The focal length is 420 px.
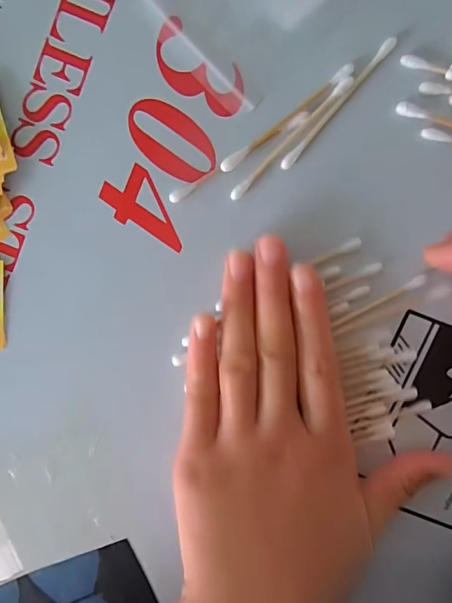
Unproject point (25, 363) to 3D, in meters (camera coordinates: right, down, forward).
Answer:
(-0.096, 0.030, 0.202)

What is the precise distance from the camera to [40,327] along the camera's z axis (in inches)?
7.95

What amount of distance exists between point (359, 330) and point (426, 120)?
0.097 metres

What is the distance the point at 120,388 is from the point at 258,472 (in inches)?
3.04

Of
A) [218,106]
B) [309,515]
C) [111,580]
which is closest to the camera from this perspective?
[309,515]

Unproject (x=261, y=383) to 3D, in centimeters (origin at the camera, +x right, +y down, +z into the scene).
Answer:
(1.5, 3.5, 18.1)

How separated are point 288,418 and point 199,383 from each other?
1.62 inches

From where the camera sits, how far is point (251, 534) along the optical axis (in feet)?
0.534

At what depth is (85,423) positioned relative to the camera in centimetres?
20.6

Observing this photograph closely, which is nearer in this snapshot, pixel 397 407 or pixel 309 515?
pixel 309 515

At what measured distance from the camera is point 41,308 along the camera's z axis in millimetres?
202

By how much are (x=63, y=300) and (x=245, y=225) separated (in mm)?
94

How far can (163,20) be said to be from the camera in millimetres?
186

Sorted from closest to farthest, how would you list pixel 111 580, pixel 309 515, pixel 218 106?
pixel 309 515 → pixel 218 106 → pixel 111 580

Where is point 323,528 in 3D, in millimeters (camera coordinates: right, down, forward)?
(39, 91, 169)

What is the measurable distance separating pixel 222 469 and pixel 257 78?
0.170 meters

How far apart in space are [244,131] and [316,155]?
0.034m

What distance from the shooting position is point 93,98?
191 mm

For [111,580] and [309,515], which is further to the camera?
[111,580]

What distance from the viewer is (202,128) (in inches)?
7.51

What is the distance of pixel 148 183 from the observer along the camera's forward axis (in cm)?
19.4

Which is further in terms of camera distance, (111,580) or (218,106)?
(111,580)

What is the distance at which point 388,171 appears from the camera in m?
0.189
